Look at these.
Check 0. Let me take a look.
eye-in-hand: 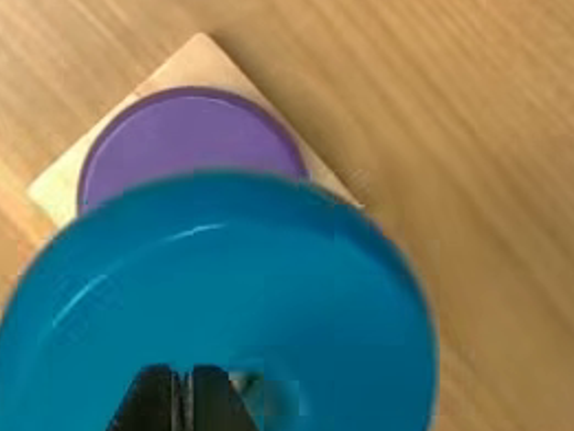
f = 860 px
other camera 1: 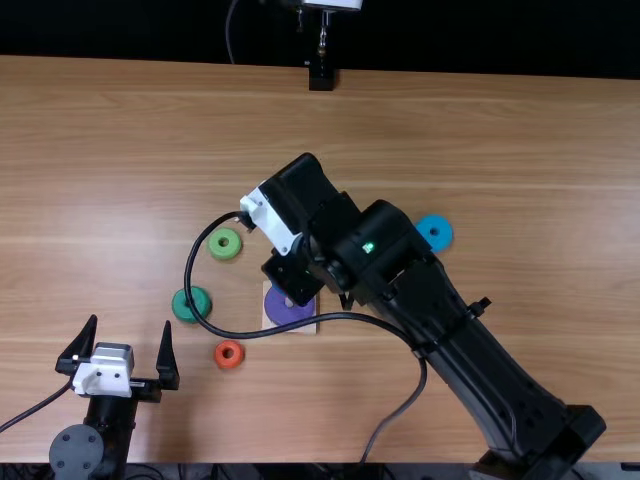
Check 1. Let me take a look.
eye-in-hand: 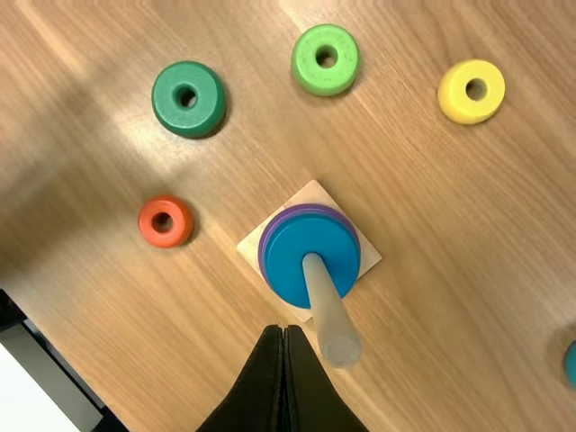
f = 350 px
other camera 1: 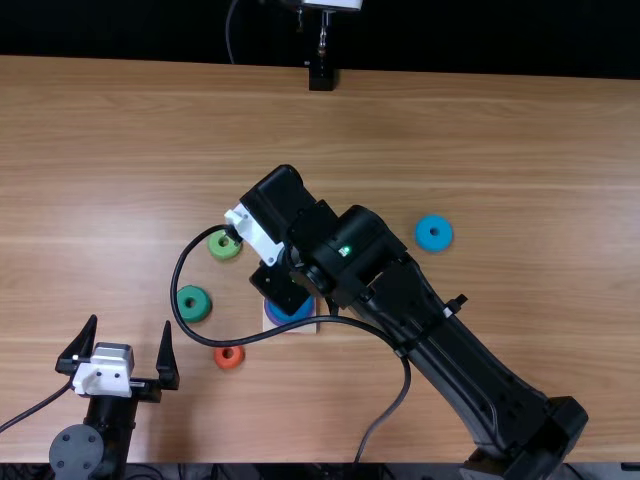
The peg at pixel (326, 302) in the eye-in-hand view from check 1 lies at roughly 15.0 centimeters from the camera.
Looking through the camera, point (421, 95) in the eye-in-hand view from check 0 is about 32.0 centimeters away.
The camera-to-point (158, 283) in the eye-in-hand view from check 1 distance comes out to 30.2 centimeters.
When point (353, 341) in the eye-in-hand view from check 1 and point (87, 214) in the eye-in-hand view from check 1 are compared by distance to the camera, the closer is point (353, 341) in the eye-in-hand view from check 1.
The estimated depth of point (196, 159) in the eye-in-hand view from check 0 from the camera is 27.5 centimeters.
